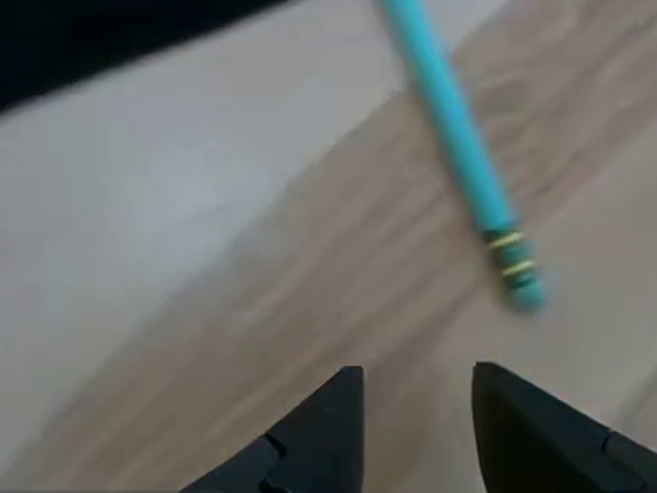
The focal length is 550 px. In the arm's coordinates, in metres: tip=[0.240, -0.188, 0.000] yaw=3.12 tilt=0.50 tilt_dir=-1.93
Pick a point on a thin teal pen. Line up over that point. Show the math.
Thin teal pen: pixel (459, 132)
Going straight down, the gripper lands at: (406, 389)
Offset right in the picture ≈ 0.014 m
Offset up in the picture ≈ 0.060 m
Picture right, in the arm's axes = (cos(yaw), sin(yaw)) = (cos(3.12), sin(3.12)) = (-1.000, 0.022)
Picture up, in the arm's axes = (-sin(yaw), cos(yaw)) = (-0.022, -1.000)
Move = offset right × picture right + offset up × picture up = 0.014 × (-1.000, 0.022) + 0.060 × (-0.022, -1.000) = (-0.015, -0.060) m
New position = tip + move = (0.240, -0.188) + (-0.015, -0.060) = (0.225, -0.248) m
Distance to move = √((-0.015)² + (-0.060)²) = 0.062 m
Already lined up (within 0.02 m)? 0.062 ≥ 0.02, so no
